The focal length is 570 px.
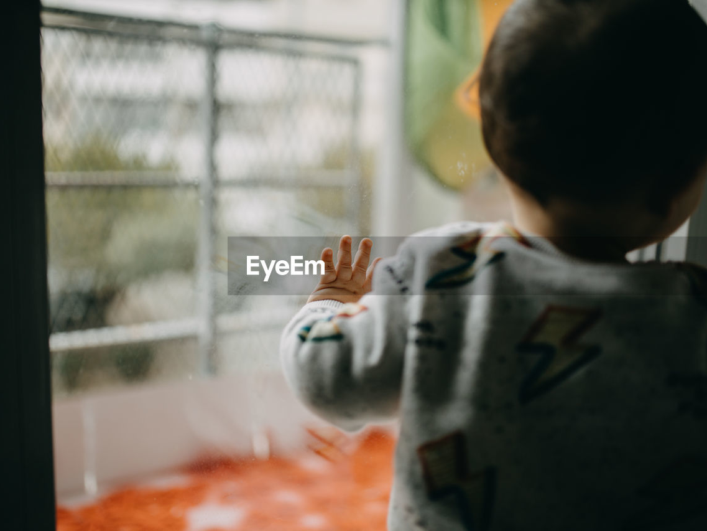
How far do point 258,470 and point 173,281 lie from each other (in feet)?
2.37

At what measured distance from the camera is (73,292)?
3.75ft

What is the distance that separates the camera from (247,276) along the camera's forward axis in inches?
27.6

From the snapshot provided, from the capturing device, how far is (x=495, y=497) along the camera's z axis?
0.45m

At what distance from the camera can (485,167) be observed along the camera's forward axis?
29.7 inches

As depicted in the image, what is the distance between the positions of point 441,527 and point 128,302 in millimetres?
1104

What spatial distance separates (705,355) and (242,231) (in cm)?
56

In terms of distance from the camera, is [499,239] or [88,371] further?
[88,371]

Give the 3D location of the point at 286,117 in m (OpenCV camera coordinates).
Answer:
(-0.15, -0.33, 1.27)

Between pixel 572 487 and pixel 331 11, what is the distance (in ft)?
3.14

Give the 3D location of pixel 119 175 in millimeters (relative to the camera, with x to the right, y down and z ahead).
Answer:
(-537, -206, 1296)

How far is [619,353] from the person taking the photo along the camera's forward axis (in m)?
0.44

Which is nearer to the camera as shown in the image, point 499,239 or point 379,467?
point 499,239

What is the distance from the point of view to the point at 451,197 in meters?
0.80

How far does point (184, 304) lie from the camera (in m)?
1.31

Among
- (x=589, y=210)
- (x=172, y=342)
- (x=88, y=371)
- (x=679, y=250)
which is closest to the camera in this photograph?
(x=589, y=210)

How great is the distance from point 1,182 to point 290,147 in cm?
81

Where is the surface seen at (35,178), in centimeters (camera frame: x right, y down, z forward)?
(-27, -7, 49)

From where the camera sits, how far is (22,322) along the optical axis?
1.61 ft

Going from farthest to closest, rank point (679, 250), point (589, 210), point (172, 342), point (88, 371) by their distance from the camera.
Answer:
point (172, 342)
point (88, 371)
point (679, 250)
point (589, 210)

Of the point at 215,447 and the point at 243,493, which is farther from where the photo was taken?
the point at 215,447

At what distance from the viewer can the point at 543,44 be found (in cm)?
42

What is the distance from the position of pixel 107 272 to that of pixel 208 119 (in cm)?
46
